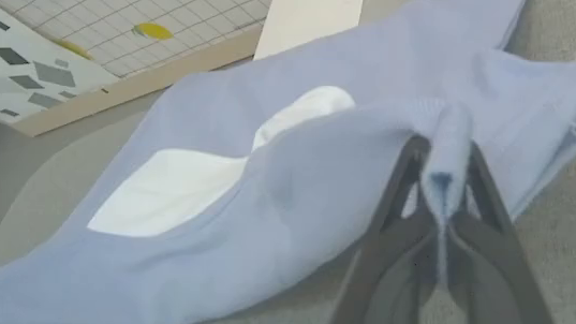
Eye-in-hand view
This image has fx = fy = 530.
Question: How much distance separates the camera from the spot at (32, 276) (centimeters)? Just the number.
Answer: 38.6

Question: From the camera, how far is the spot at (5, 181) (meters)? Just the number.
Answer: 1.661

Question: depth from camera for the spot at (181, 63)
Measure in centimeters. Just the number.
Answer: 119.2

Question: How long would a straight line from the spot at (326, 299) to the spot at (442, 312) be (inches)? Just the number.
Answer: 2.6

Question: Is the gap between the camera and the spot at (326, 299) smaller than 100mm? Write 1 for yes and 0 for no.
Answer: 0

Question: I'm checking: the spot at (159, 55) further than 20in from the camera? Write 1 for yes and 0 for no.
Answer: 1

